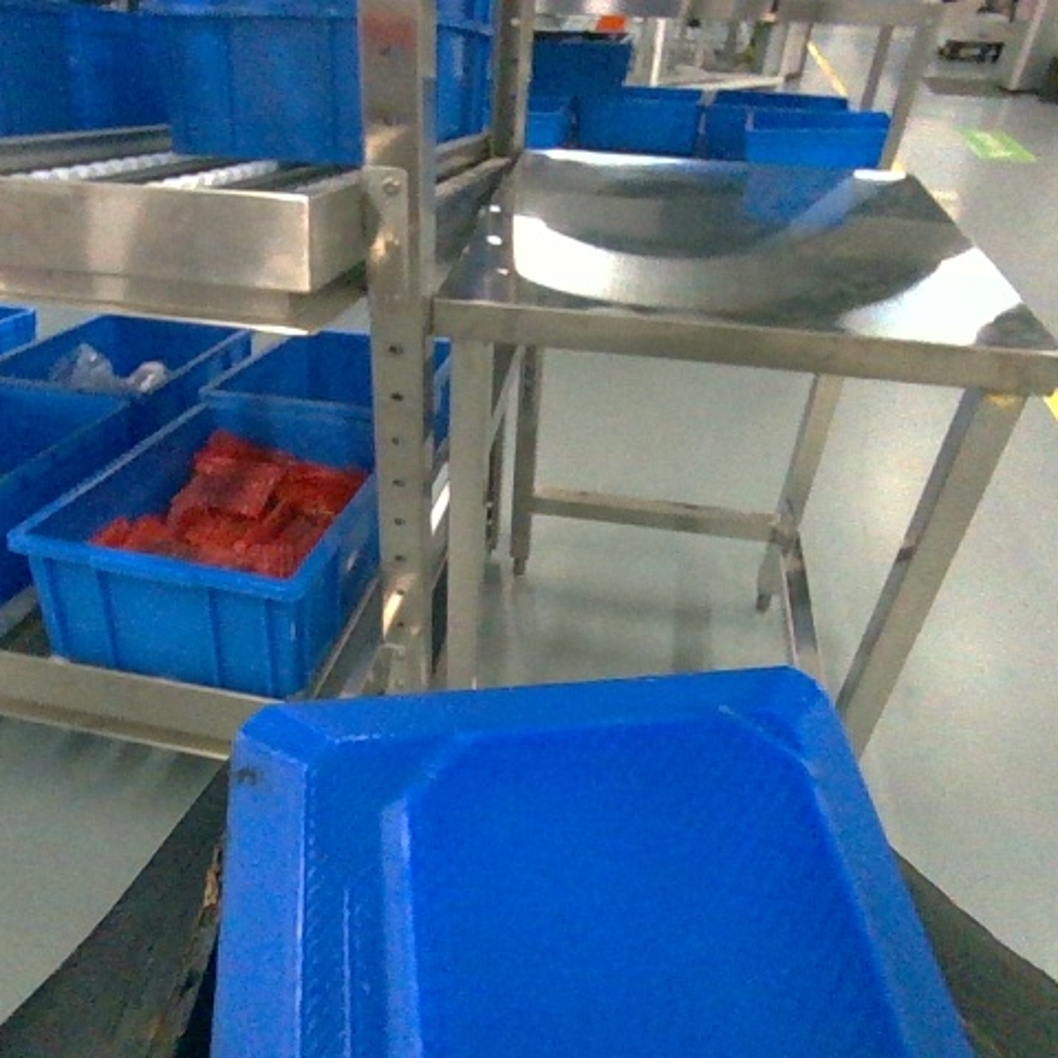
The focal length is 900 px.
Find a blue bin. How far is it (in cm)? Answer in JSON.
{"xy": [624, 869], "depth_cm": 6.5}
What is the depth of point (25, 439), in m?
1.463
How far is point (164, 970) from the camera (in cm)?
6.4
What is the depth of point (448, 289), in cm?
85.8
